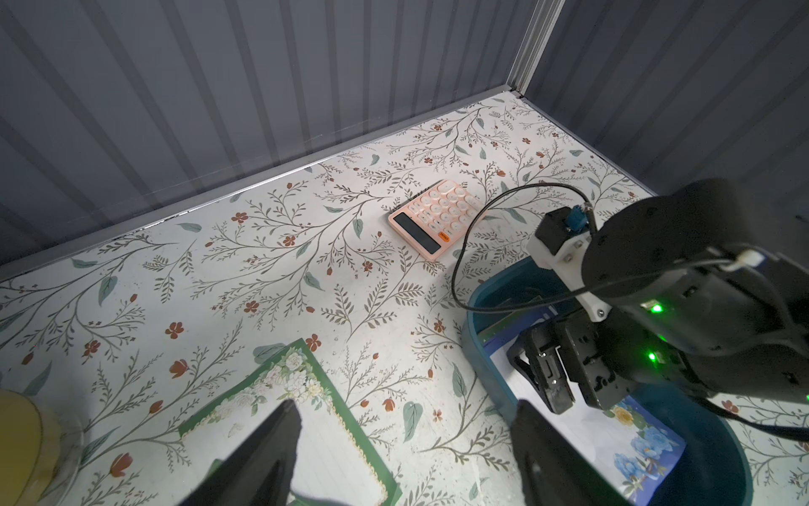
Input: how wide is the pinkish calculator, more than 0.062 m? (Y/N)
Output: Y
Input: Tell me how far into the scene the pinkish calculator sits, measured from the camera. Give it in m.
Output: 0.395 m
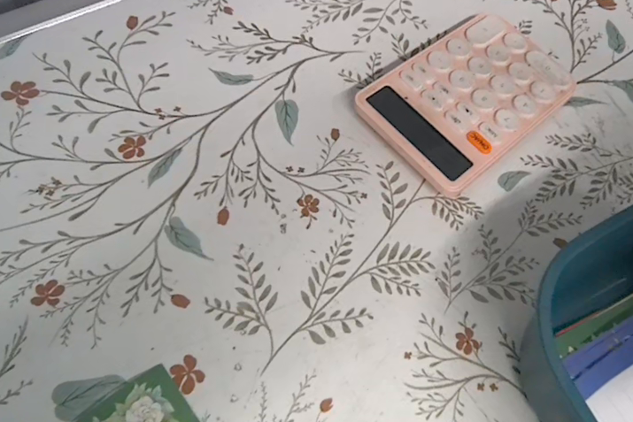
Input: how wide is the pink calculator, more than 0.037 m? (Y/N)
Output: Y
Input: Tell me how far into the scene the pink calculator sits, measured from the camera. Give it in m.
Output: 0.377 m
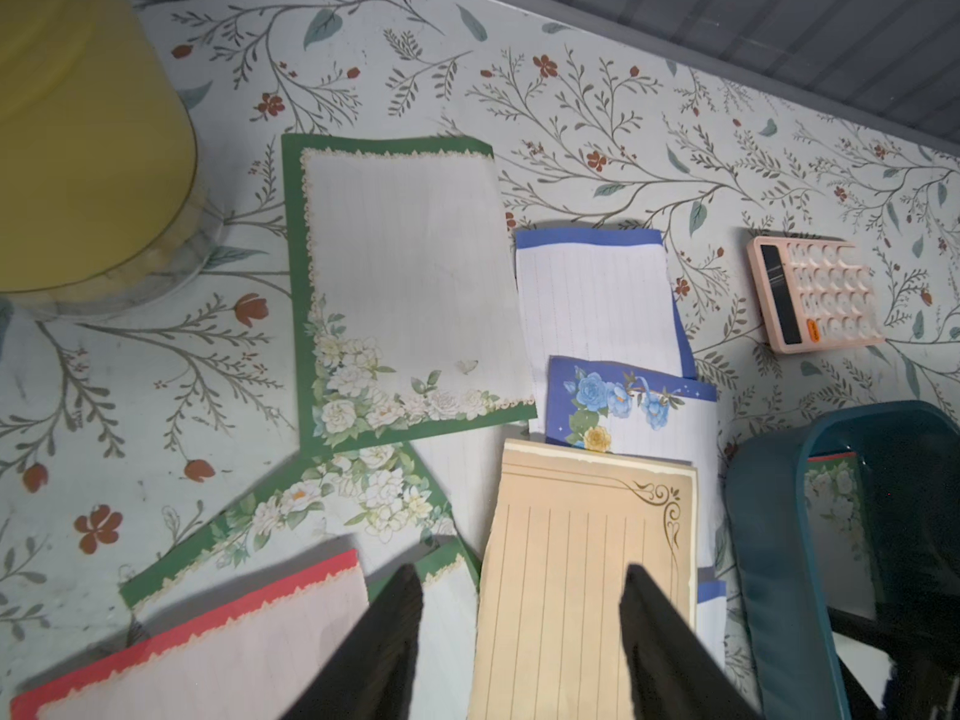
Input: how wide is the stationery paper at (x=406, y=300), more than 0.071 m? (Y/N)
Output: Y
Input: Tell me how far into the scene the pink calculator sits, measured from the camera. Give it in m.
Output: 0.326 m
